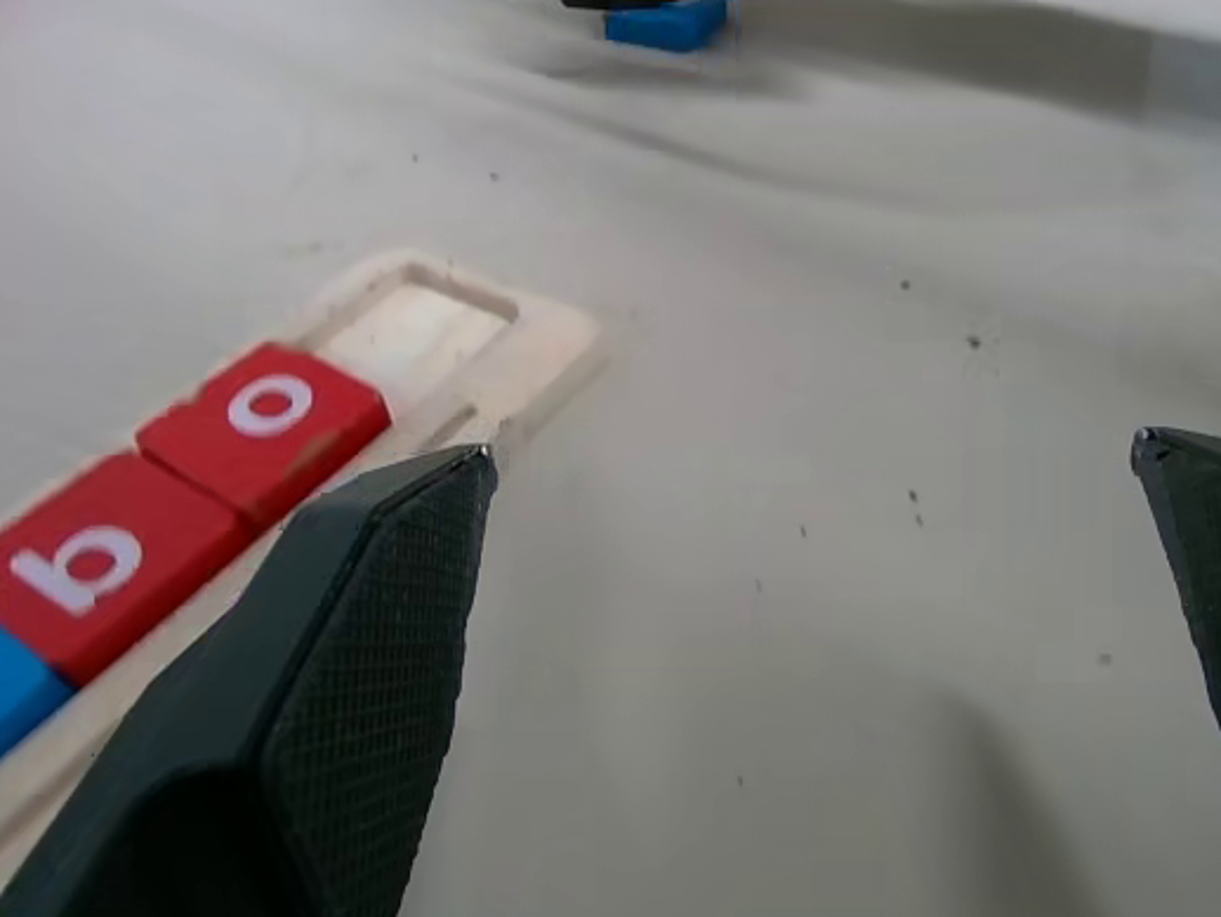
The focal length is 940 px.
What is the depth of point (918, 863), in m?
0.12
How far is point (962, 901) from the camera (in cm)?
11.3
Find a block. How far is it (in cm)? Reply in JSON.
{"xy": [281, 418], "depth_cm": 16.1}
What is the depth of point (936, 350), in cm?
18.7
